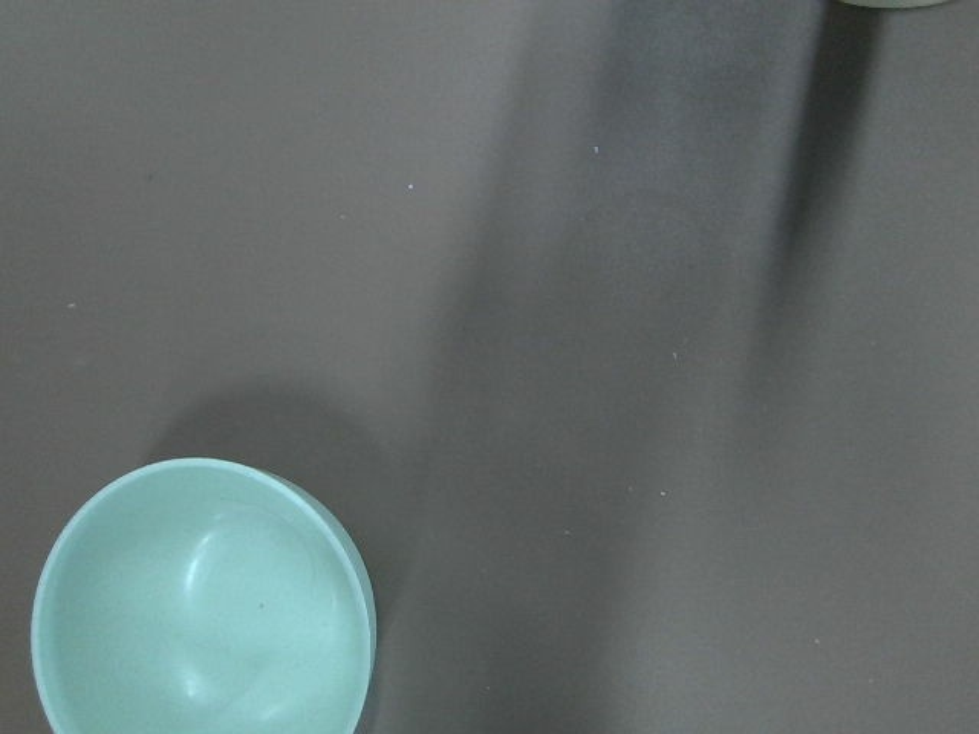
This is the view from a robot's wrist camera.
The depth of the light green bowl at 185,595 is 31.1 centimeters.
